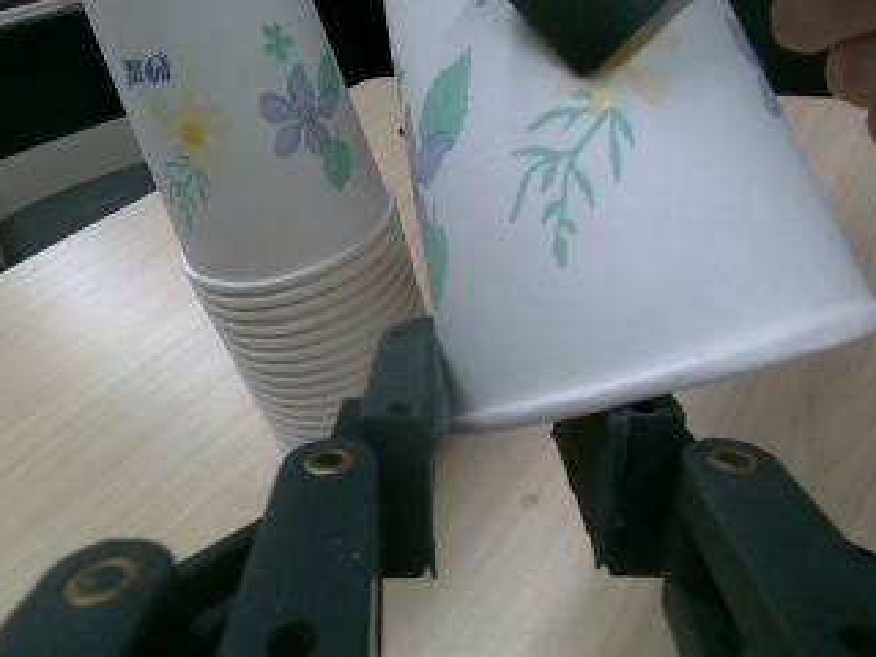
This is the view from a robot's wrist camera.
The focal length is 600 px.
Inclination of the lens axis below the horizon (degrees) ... 38°
